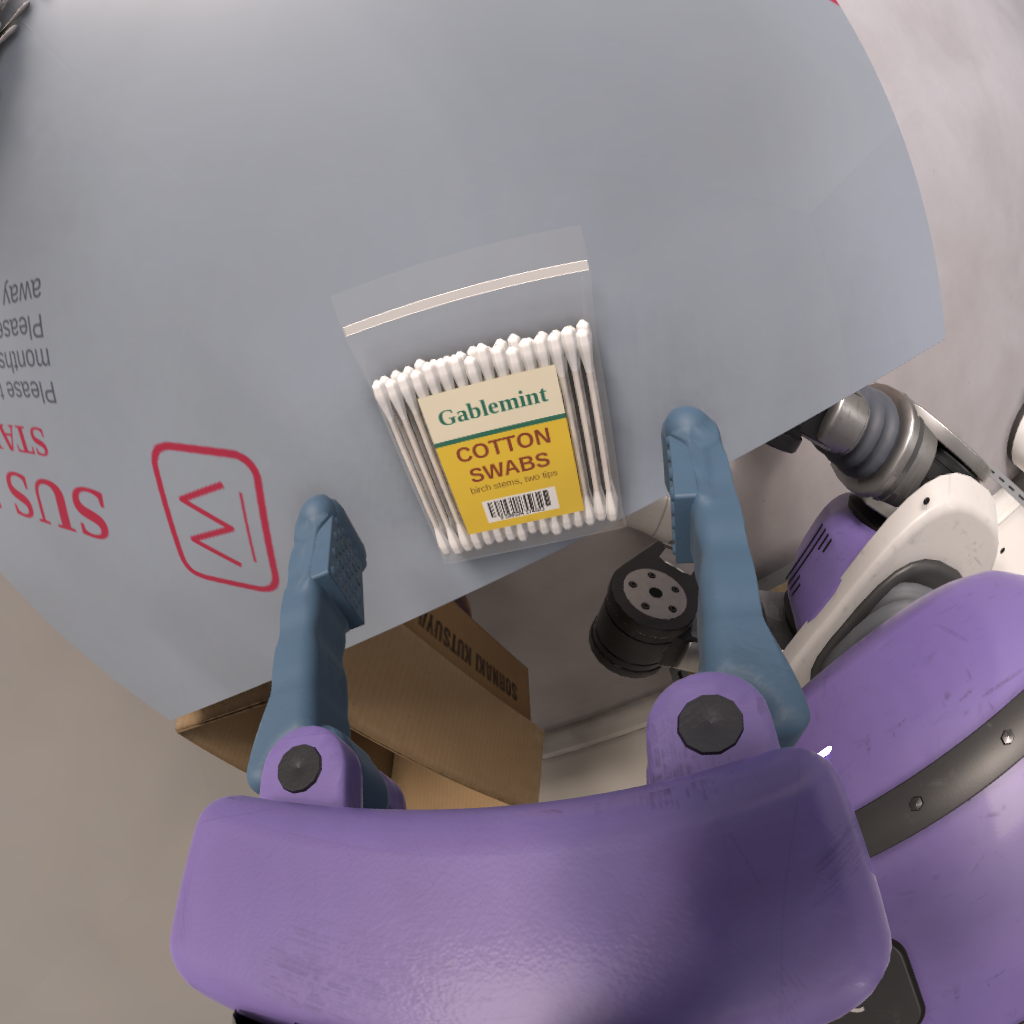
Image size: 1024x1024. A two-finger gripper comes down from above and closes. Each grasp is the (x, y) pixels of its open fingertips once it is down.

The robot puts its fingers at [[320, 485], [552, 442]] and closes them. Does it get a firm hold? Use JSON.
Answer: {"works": false, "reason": "finger_hits_object"}

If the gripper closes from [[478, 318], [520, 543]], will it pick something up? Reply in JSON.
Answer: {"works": true}

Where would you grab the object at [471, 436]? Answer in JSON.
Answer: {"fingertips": [[385, 473], [629, 416]]}

